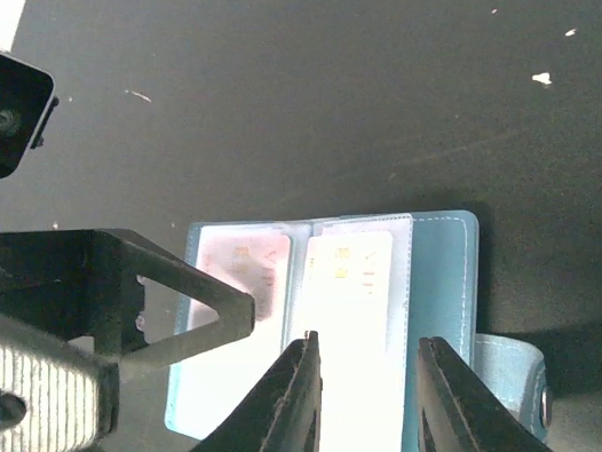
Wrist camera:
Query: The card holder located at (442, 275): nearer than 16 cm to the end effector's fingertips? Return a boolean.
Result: true
